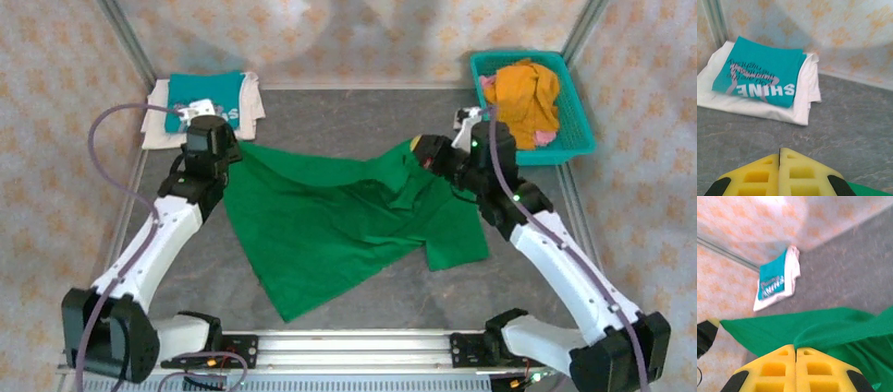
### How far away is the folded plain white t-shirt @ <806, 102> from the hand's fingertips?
299 mm

